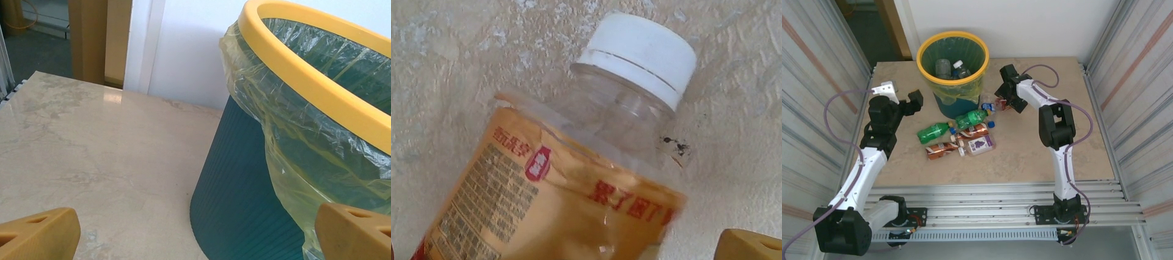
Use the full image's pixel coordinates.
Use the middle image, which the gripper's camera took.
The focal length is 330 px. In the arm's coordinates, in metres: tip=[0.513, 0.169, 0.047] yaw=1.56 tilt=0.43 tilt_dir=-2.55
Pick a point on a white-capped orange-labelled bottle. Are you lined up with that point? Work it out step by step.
White-capped orange-labelled bottle: at (562, 219)
Going straight down, the gripper lands at: (553, 243)
Offset right in the picture ≈ 0.008 m
Offset up in the picture ≈ 0.017 m
Picture right, in the arm's axes = (cos(yaw), sin(yaw)) = (cos(1.56), sin(1.56)) = (0.011, 1.000)
Picture up, in the arm's axes = (-sin(yaw), cos(yaw)) = (-1.000, 0.011)
Move = offset right * picture right + offset up * picture up = 0.008 * (0.011, 1.000) + 0.017 * (-1.000, 0.011) = (-0.017, 0.008) m
New position = tip + move = (0.513, 0.169) + (-0.017, 0.008) = (0.496, 0.177) m
Length of the move = sqrt((-0.017)^2 + 0.008^2) = 0.019 m
Lined up (within 0.02 m)? 0.019 < 0.02, so yes
